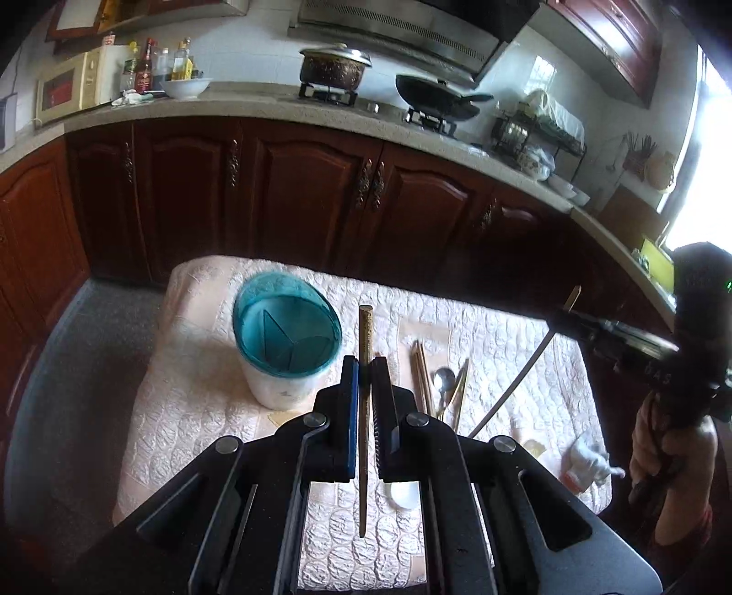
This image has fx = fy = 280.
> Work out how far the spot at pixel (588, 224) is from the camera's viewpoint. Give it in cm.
~76.8 cm
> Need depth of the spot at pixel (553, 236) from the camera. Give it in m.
~0.956 m
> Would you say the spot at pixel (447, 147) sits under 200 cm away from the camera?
Yes
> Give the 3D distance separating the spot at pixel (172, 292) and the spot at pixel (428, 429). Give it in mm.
~491 mm
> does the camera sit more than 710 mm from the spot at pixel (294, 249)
Yes
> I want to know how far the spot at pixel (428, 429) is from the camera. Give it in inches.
~2.9 in
